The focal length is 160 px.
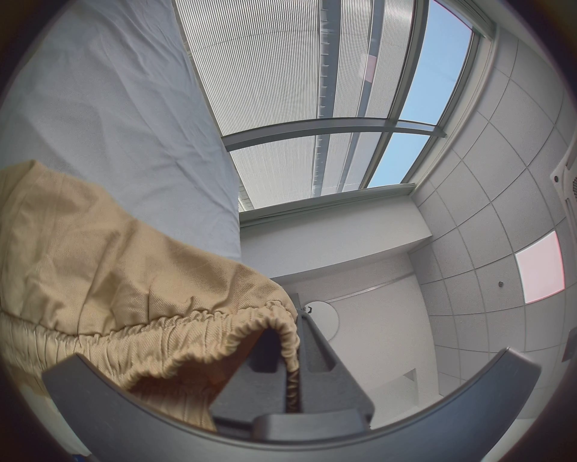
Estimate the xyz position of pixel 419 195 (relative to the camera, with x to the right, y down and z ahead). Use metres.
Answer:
(2.158, -0.579, 2.033)

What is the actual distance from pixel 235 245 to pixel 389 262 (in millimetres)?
2689

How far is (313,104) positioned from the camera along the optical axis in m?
1.06

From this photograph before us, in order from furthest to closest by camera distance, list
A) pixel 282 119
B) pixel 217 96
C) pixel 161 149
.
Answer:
pixel 282 119 > pixel 217 96 > pixel 161 149

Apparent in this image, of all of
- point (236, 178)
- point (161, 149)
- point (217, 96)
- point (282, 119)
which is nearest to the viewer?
point (161, 149)

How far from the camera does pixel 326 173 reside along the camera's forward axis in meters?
1.73

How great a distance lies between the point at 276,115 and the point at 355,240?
168.2cm

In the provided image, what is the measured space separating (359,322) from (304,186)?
222.0 cm

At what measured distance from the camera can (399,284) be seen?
2.32 metres

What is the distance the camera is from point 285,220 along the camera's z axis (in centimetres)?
206.3

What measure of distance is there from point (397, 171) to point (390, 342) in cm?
272.7

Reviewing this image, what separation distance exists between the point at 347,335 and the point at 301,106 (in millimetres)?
2926

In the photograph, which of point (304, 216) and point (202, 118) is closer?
point (202, 118)

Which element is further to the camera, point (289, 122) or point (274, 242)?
point (274, 242)

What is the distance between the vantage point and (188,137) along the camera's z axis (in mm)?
555

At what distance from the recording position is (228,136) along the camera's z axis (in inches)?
46.26

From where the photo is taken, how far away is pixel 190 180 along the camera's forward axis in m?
0.56

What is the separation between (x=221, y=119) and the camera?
39.86 inches

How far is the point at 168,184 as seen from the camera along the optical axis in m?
0.42

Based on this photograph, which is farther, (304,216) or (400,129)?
(304,216)

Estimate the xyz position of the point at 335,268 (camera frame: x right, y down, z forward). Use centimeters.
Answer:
(64.8, 51.0, 205.6)

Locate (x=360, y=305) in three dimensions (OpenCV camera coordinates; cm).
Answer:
(116.3, 120.0, 222.4)

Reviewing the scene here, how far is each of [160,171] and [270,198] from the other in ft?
5.08
